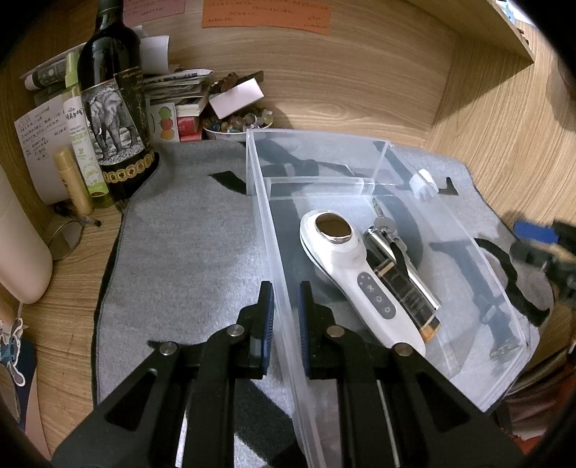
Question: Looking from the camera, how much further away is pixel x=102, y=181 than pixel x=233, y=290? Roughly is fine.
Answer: 3cm

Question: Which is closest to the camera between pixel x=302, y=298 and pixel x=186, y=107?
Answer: pixel x=302, y=298

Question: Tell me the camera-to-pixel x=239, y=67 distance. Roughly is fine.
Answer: 28cm

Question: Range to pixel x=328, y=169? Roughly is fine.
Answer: 23cm

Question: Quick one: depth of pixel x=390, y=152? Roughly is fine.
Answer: 22cm

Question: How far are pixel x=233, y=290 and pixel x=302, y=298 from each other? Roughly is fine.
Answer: 8cm

